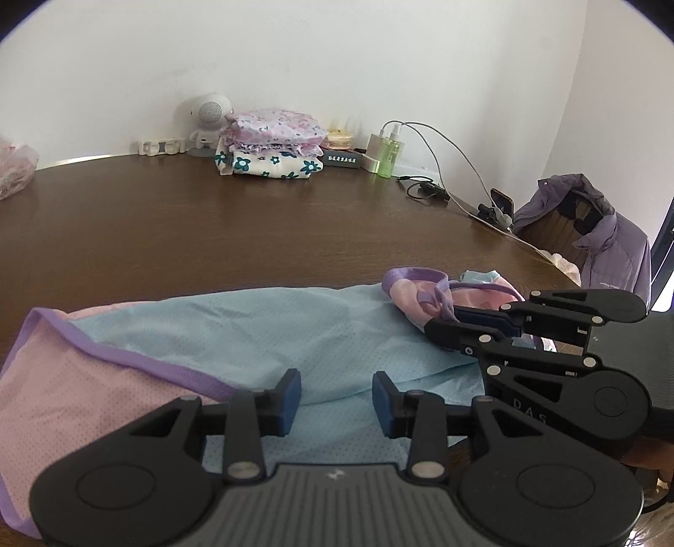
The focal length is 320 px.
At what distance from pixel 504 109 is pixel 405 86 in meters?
0.428

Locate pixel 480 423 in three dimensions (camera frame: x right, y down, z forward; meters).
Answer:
(0.040, 0.033, 0.076)

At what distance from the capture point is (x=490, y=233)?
0.524 meters

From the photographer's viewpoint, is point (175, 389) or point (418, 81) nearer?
point (175, 389)

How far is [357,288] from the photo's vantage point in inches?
9.97

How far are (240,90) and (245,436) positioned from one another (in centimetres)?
68.6

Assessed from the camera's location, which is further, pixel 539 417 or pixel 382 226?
pixel 382 226

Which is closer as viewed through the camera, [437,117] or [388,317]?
[388,317]

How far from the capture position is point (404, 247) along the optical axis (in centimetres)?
35.9

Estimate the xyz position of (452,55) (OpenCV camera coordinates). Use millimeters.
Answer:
(320, -691, 617)

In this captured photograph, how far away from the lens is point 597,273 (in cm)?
64.7

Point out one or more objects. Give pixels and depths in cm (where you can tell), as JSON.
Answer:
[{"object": "purple jacket", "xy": [598, 248], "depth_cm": 64.9}, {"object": "white speaker", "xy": [207, 118], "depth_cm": 48.0}, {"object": "brown table", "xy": [211, 219], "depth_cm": 31.2}, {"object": "light blue mesh garment", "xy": [261, 328]}, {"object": "stand", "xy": [501, 202], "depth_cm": 57.6}, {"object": "green bottle", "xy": [390, 158], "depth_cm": 63.6}]

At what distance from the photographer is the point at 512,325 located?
166 millimetres

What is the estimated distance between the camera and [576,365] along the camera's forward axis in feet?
0.378

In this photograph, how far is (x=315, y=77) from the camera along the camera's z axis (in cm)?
56.6

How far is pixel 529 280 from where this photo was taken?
39.2cm

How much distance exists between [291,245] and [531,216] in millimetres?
893

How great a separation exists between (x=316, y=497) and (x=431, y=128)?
0.936 meters
